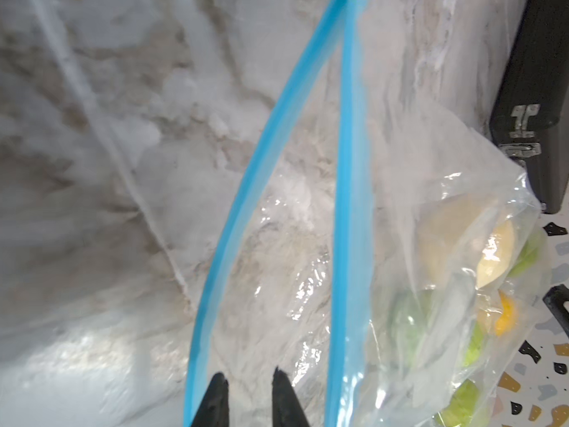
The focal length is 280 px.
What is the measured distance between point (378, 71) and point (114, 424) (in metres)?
0.247

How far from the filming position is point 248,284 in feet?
0.512

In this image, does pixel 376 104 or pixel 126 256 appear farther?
pixel 376 104

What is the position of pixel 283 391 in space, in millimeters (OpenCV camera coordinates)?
(-1, 50, 82)

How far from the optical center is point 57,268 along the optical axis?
0.089m

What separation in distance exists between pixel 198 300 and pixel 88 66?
0.100 metres

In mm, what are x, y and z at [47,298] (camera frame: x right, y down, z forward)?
(-83, 28, 88)

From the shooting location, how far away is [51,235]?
0.285 feet

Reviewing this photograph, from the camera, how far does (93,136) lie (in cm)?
9.3

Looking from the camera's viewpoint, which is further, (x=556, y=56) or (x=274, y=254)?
(x=556, y=56)

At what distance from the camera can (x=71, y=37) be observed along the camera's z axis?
0.280 feet

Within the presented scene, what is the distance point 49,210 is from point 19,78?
0.038 m

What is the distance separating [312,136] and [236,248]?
0.079m

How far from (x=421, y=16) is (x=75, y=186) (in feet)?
0.885

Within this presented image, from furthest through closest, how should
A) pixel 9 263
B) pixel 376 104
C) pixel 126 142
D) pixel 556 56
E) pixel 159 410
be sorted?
pixel 556 56 → pixel 376 104 → pixel 159 410 → pixel 126 142 → pixel 9 263

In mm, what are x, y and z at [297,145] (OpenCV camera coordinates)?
(6, -36, 166)

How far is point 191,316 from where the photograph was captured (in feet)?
0.432

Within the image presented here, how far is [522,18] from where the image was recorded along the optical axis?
430mm

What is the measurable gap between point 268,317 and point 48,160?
133 millimetres

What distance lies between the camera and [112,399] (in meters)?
0.109

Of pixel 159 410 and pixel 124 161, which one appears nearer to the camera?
pixel 124 161

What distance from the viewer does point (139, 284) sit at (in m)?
0.111

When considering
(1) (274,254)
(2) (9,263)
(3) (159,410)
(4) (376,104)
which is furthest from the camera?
(4) (376,104)
